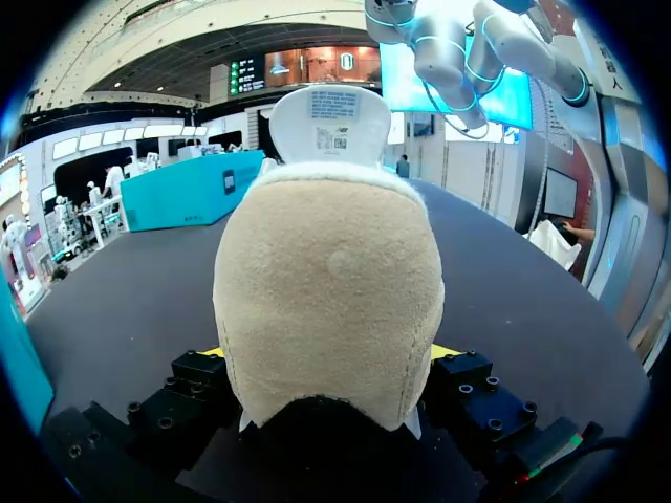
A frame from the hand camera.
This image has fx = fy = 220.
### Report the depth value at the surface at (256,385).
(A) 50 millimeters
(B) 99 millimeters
A

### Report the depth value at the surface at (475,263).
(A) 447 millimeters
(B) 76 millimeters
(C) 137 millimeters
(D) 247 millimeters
D

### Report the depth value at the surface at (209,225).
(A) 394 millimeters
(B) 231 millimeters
A

